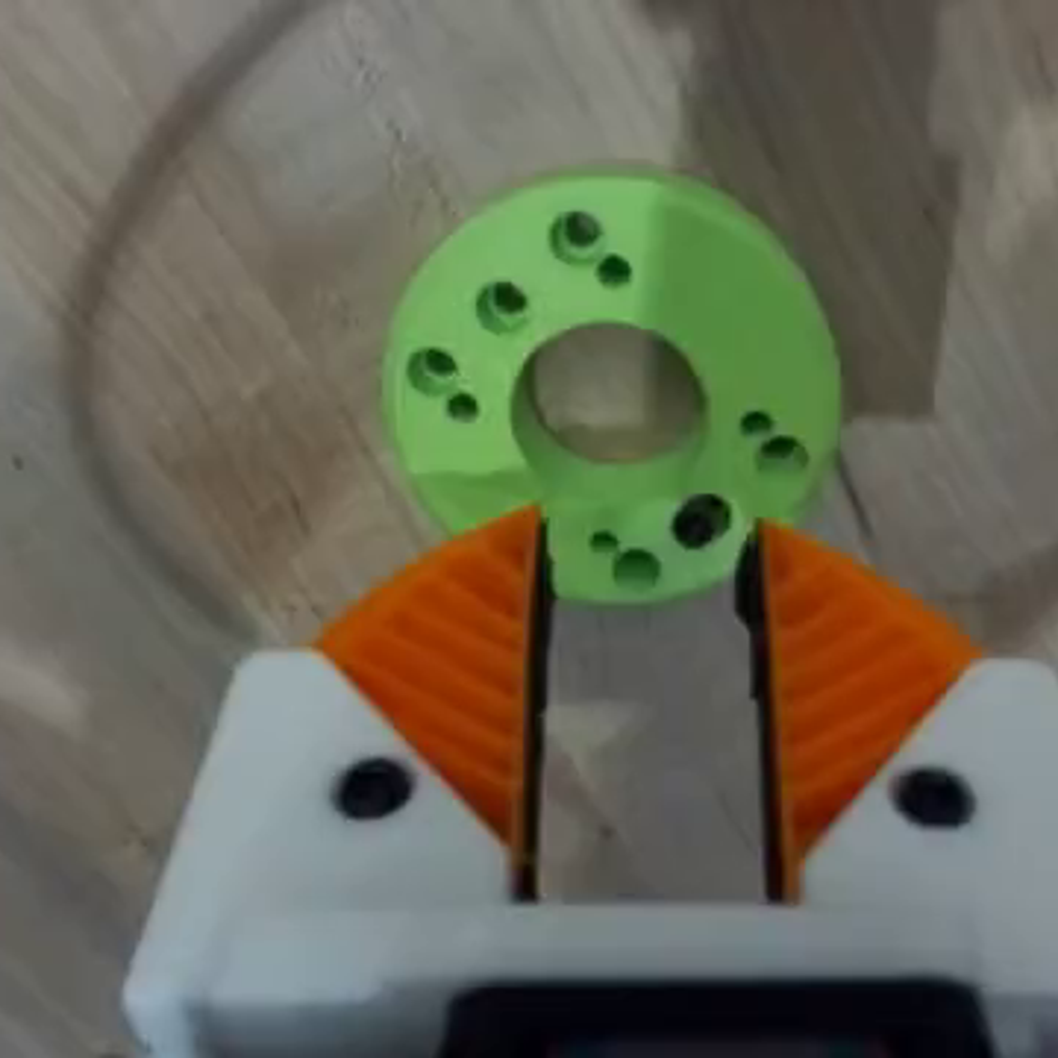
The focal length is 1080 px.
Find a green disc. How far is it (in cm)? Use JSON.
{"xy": [633, 248], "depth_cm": 19.2}
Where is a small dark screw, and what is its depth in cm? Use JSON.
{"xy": [377, 783], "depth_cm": 14.6}
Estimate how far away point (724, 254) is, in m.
0.192
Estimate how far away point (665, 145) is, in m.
0.203
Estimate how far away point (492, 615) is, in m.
0.172
